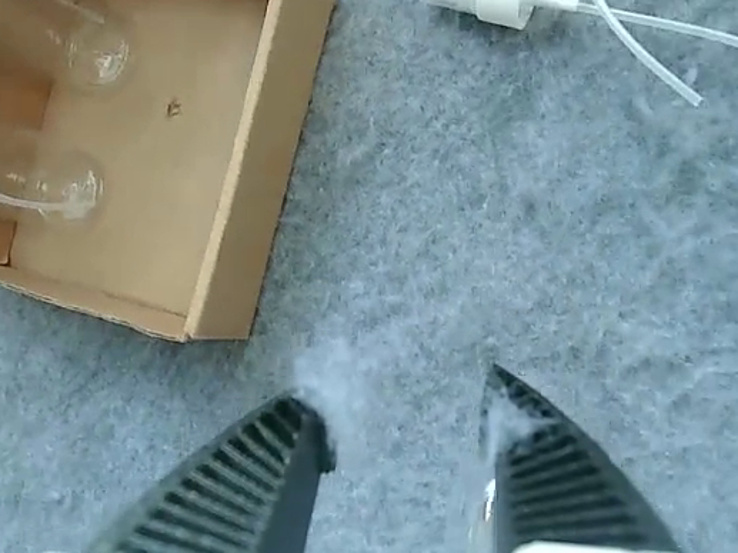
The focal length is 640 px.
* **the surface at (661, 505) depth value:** 21.0 cm
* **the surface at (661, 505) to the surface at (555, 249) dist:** 9.0 cm
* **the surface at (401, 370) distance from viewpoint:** 24.6 cm
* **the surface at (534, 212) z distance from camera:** 23.4 cm
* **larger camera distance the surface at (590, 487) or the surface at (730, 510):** the surface at (730, 510)
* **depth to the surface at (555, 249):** 23.0 cm
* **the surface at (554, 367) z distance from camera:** 22.6 cm
